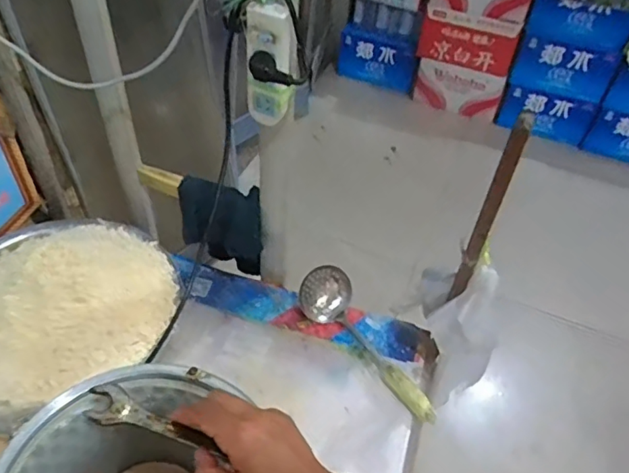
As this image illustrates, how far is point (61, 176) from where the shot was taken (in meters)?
1.086

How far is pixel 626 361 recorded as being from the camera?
5.381ft

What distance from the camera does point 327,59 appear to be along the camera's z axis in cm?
257.3

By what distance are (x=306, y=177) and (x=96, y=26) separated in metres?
1.052

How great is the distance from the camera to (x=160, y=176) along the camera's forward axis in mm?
1024

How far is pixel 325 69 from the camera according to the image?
2647 millimetres

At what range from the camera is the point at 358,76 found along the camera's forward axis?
8.499 ft

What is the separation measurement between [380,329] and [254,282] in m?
0.274

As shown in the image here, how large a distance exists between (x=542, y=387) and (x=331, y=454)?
1.039m

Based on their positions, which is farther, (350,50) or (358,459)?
(350,50)

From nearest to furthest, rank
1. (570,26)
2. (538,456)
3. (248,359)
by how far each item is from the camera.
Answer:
(248,359) → (538,456) → (570,26)

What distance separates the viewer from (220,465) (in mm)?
417

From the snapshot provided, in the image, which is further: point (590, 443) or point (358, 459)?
point (590, 443)

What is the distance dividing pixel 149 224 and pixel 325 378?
512mm

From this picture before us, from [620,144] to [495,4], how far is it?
0.853 meters

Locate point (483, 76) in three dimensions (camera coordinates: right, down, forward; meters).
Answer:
(0.724, -0.684, 2.279)

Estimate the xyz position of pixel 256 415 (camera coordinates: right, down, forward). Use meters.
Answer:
(-0.045, 0.138, 0.411)

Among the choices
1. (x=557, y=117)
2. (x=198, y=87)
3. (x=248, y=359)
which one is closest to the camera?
(x=248, y=359)

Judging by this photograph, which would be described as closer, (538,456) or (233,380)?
(233,380)

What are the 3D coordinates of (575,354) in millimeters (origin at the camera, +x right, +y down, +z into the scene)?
(813, 367, 1657)

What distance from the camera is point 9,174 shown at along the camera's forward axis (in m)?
1.008

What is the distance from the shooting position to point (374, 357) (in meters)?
0.988

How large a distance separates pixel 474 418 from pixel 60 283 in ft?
4.150
